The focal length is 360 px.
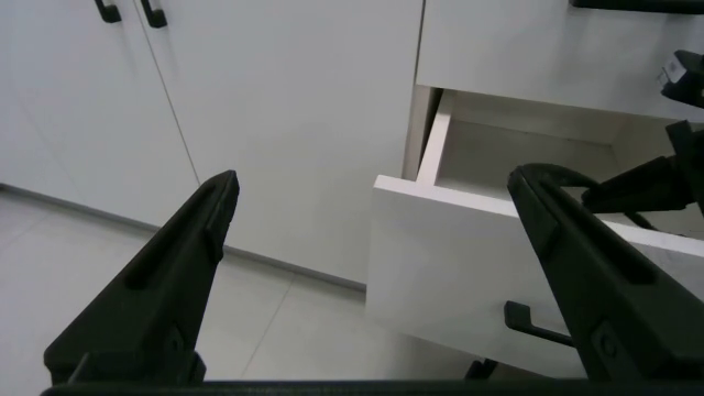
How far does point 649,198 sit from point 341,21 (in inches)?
13.76

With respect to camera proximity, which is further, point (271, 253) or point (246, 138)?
point (271, 253)

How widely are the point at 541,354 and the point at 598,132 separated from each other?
43.2cm

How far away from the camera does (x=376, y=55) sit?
419 mm

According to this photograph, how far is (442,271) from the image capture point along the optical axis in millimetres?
338

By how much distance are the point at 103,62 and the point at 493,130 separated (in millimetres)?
648

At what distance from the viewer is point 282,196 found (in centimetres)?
60.9

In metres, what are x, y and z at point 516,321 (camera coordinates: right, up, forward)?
(0.151, -0.108, 0.322)

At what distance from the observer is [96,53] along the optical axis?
0.543m

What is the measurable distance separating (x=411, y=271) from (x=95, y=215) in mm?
929

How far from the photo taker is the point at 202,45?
1.572 ft

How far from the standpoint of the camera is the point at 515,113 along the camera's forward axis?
2.043 ft

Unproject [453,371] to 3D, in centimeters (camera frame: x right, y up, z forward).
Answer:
(19.5, -31.6, 66.7)

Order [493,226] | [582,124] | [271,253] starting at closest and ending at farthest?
[493,226] < [582,124] < [271,253]

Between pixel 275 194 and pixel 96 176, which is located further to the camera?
pixel 96 176

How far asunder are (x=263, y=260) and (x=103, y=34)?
0.506 meters

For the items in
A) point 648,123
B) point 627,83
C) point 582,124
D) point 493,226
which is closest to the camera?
point 493,226

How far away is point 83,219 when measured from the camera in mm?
927

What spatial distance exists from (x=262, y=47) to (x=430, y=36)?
21.0 centimetres

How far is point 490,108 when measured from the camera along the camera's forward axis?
0.631 m

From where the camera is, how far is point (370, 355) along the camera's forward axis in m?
0.680

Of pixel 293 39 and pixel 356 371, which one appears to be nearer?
pixel 293 39

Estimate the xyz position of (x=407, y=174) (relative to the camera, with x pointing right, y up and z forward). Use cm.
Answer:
(8.2, 3.9, 51.0)
